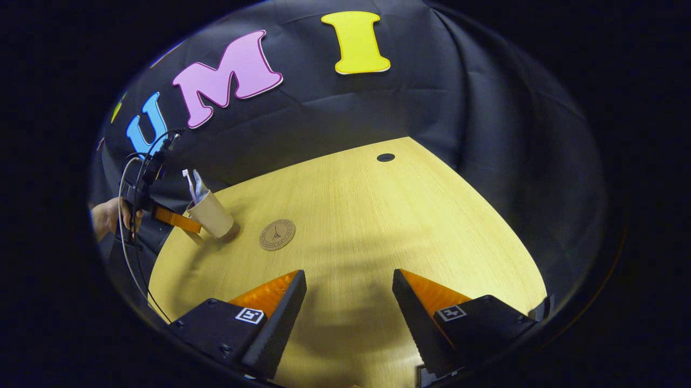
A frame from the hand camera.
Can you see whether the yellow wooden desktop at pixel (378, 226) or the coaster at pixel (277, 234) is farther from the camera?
the coaster
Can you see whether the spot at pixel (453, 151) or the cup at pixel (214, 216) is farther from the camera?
the spot at pixel (453, 151)
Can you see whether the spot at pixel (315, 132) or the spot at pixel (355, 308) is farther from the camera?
the spot at pixel (315, 132)
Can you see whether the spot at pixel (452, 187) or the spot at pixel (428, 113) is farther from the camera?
the spot at pixel (428, 113)
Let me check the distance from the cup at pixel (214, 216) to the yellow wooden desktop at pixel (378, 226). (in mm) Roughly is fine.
353 mm
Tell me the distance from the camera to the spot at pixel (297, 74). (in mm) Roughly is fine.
352 mm
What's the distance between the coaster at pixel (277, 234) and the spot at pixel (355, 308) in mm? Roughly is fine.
240 mm
